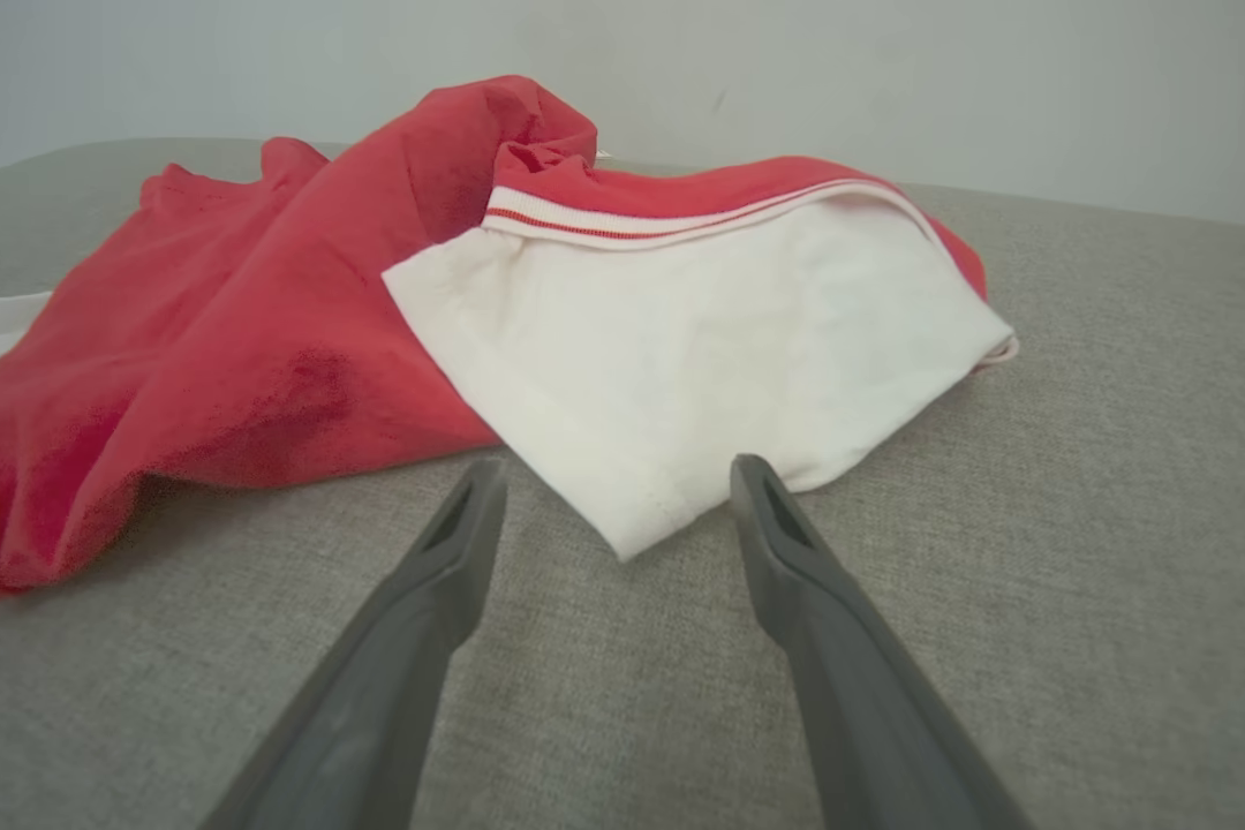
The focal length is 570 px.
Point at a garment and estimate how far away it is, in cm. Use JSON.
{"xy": [670, 324], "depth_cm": 15.4}
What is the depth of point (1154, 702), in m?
0.11
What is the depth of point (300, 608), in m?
0.13
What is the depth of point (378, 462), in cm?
15.2
